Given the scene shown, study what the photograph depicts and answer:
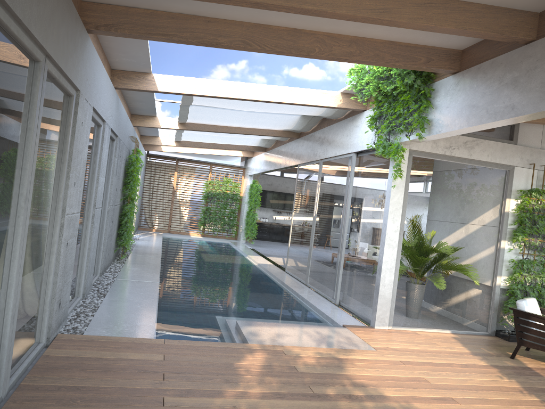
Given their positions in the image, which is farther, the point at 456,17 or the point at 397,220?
the point at 397,220

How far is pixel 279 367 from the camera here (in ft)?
15.4

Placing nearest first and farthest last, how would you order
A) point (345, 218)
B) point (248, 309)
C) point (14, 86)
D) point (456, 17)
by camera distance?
1. point (14, 86)
2. point (456, 17)
3. point (248, 309)
4. point (345, 218)

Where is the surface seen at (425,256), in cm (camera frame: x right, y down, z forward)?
(229, 78, 706)

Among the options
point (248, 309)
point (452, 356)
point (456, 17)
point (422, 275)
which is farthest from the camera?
point (248, 309)

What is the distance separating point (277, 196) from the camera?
21761mm

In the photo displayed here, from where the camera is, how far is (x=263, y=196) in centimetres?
2162

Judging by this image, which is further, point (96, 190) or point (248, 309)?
point (248, 309)

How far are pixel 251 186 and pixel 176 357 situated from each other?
47.8 ft

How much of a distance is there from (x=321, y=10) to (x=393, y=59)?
171 cm

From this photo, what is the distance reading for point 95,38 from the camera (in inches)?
220

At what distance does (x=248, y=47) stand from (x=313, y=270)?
19.1ft

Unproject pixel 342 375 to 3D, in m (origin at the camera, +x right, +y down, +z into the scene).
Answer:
(0.69, 1.69, 4.69)

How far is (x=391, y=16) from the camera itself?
4084 millimetres

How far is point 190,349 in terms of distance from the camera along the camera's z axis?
4.91m

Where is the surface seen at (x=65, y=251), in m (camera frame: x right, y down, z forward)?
(-2.11, 0.48, 4.80)

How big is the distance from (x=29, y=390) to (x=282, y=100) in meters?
5.64

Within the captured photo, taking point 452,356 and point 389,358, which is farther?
point 452,356

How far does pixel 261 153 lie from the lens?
55.9ft

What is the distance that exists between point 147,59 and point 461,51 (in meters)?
4.09

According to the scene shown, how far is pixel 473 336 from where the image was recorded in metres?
7.07

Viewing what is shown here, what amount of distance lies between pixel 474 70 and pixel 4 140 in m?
4.67

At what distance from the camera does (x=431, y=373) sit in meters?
5.10
